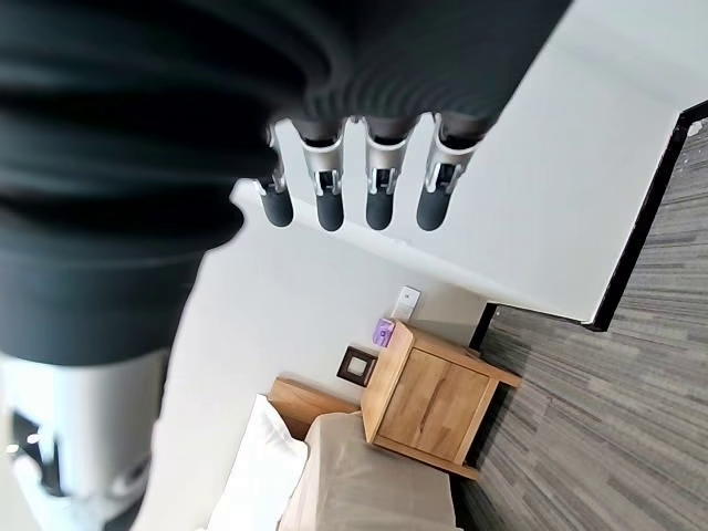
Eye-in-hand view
- the spot at 467,436 or the spot at 90,367 in front: The spot at 90,367.
- the spot at 395,305 or the spot at 544,308 in front: The spot at 544,308.
- the spot at 77,447 or the spot at 431,289 in front: The spot at 77,447.
- depth reading for the spot at 552,343: 41.8 in.
- distance the spot at 552,343 to the spot at 467,436: 15.5 in.
